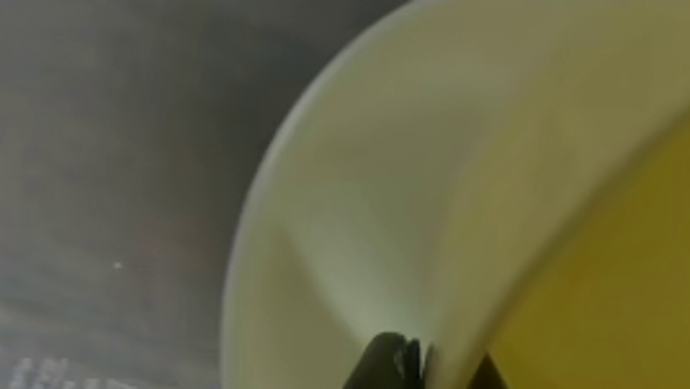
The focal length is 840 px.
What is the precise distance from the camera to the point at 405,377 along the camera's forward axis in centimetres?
8.6

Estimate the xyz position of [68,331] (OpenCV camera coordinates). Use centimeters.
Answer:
(-5.3, 2.6, 17.0)

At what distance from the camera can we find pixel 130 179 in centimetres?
17.3

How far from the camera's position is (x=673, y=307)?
0.473 ft

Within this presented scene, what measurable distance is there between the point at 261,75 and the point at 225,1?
0.02 m

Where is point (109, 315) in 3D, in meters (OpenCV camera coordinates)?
(-0.046, 0.023, 0.172)

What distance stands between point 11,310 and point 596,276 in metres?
0.11

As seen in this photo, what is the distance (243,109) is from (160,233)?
0.100 ft

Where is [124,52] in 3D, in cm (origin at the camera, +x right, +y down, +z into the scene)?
(-4.5, -2.9, 17.4)

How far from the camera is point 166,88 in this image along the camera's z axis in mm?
176

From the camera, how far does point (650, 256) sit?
14.2cm

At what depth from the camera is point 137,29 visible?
17.4cm

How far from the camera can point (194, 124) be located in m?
0.18

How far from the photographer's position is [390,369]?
0.09m

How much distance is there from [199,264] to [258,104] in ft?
0.12

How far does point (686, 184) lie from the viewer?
0.14 m
